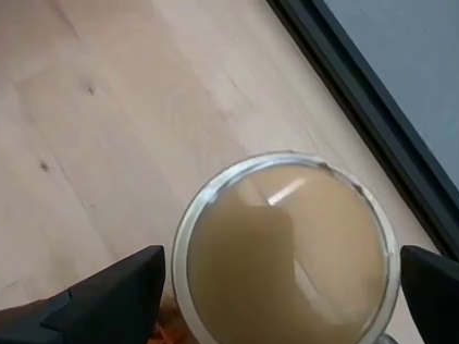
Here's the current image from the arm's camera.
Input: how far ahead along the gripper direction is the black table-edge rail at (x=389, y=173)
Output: It's 0.102 meters.
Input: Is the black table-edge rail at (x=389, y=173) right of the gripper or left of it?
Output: It's right for the black table-edge rail at (x=389, y=173).
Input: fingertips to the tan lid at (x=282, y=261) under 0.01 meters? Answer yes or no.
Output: no
